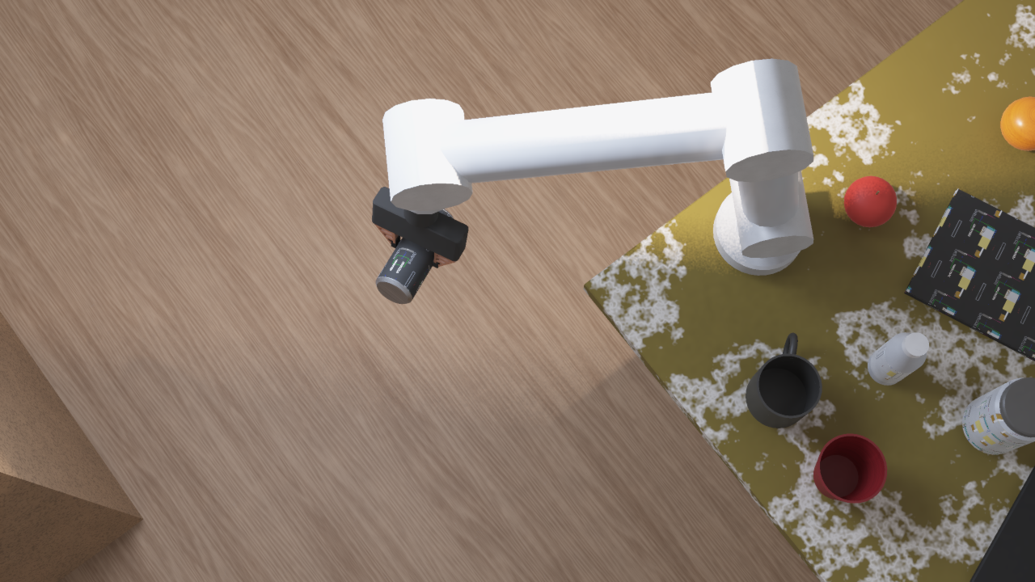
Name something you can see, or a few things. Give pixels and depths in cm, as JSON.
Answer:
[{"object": "cup", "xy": [851, 469], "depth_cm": 172.4}, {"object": "bottle", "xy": [898, 358], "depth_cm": 165.4}]

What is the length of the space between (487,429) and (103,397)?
0.711 meters

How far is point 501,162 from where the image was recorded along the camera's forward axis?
1463 mm

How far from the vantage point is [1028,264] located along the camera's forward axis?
1.791 metres

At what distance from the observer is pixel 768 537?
7.745 ft

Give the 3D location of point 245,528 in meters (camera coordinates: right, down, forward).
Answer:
(-0.489, 0.426, 2.364)

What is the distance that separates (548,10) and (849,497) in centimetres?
130.2

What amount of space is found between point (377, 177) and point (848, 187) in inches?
40.96

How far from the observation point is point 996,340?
5.808ft

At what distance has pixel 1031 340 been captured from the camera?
1.764 metres

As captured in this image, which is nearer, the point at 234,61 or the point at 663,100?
the point at 663,100

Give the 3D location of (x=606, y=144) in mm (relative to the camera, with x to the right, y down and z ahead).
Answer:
(96, -158, 1420)

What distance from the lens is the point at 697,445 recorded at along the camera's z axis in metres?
2.403

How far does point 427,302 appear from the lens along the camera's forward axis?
247.2cm

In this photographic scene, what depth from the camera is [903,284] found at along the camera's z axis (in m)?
1.793

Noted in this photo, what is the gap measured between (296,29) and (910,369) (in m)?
1.473

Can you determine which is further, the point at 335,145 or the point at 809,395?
the point at 335,145
